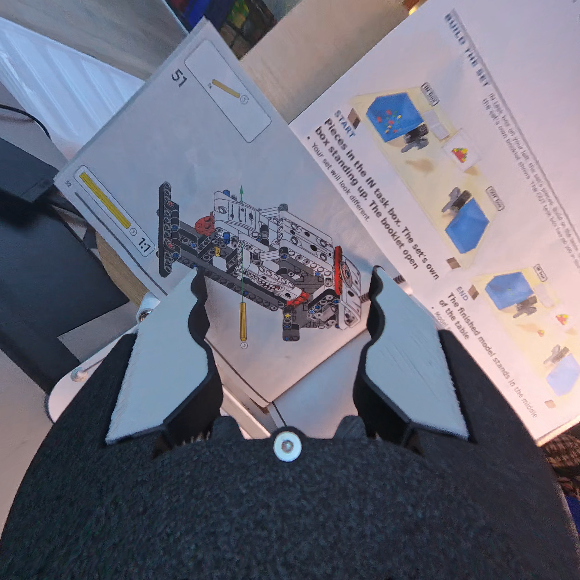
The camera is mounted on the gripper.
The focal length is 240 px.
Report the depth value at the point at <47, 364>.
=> 8.8 inches
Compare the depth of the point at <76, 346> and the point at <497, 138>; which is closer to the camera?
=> The point at <497, 138>
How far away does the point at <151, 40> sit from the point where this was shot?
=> 93.3 inches
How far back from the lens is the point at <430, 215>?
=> 5.9 inches
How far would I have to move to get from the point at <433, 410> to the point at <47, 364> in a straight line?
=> 12.1 inches
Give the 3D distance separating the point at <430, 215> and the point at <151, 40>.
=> 140.1 inches
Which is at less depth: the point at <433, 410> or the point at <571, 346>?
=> The point at <433, 410>
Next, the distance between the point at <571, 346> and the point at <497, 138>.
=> 5.9 inches
